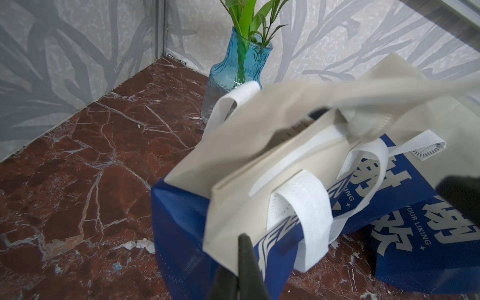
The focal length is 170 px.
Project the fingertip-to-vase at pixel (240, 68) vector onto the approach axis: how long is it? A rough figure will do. 30 cm
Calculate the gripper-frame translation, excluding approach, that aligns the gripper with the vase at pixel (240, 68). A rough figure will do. 0 cm right, 7 cm up
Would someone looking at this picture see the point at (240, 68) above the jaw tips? yes
